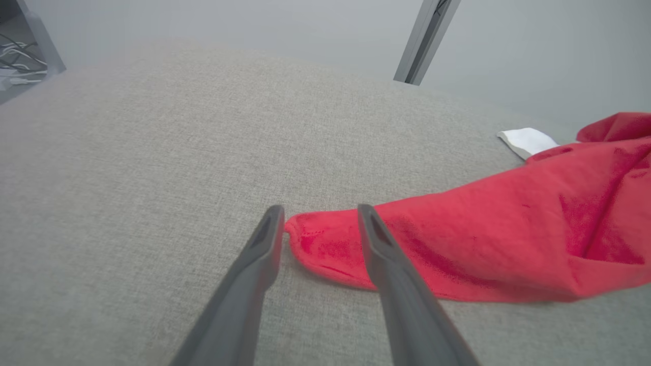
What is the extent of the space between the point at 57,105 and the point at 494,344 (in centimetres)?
34.5

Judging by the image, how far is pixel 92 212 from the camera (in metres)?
0.137

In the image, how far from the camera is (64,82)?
222mm

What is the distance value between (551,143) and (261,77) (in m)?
0.309

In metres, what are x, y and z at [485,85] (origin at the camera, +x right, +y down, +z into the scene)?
(0.393, -0.223, 0.606)

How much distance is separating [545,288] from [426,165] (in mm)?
111

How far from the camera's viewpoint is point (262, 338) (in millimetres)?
112

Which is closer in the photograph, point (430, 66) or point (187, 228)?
point (187, 228)

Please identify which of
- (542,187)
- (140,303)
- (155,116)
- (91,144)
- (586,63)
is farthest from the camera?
(586,63)

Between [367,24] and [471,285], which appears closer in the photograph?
[471,285]

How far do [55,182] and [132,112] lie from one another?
0.077 metres

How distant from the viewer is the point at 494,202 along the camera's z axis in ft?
0.442

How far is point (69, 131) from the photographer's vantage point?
178 mm

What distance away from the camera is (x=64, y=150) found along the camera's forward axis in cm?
16.4

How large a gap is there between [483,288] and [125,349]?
0.175 metres

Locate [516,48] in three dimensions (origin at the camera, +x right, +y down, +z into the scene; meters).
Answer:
(0.422, -0.283, 0.538)

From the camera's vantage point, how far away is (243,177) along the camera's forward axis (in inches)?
6.63

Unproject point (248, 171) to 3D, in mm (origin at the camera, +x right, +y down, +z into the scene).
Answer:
(-51, -3, 172)

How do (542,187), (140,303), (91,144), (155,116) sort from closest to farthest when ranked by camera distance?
(140,303)
(542,187)
(91,144)
(155,116)

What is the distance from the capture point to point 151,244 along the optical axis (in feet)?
0.428

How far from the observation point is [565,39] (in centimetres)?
50.7

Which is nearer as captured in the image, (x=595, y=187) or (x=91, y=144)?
(x=595, y=187)

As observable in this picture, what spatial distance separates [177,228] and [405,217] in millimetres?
124
